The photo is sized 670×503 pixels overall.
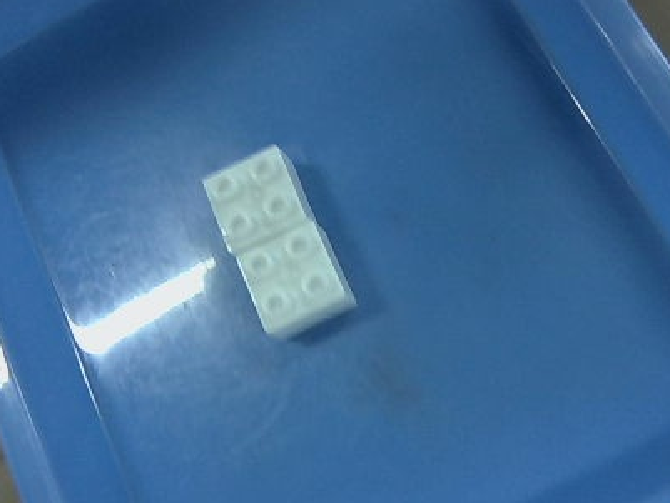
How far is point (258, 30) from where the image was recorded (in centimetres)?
32.7

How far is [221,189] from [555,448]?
15.1cm

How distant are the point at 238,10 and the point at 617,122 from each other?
16.3 centimetres

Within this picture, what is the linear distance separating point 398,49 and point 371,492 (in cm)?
17.0

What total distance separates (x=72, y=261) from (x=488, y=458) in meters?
0.183

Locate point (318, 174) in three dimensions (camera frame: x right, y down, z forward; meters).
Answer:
(-0.006, -0.030, 0.306)

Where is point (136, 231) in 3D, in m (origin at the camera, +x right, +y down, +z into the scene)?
(-0.080, -0.008, 0.319)

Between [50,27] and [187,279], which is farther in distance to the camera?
[50,27]

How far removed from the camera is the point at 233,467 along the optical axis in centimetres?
28.6

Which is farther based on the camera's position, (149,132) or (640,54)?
(149,132)

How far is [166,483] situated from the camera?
0.955ft

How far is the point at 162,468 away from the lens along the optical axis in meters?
0.293

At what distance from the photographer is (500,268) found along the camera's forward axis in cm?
27.9

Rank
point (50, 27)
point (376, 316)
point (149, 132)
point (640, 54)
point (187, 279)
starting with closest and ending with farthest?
point (640, 54) < point (376, 316) < point (187, 279) < point (149, 132) < point (50, 27)

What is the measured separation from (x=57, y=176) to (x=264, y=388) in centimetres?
13.0

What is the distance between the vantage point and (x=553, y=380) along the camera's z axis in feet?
0.872

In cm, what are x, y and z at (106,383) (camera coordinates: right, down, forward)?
(-8.9, 5.2, 30.7)

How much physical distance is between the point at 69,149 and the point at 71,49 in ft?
0.154

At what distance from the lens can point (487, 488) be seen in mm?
263

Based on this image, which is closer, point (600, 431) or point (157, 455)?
point (600, 431)

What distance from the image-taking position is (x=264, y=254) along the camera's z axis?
0.281 m

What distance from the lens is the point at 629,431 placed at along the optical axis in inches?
10.09

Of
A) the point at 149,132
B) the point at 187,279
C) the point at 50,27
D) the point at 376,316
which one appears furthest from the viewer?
the point at 50,27
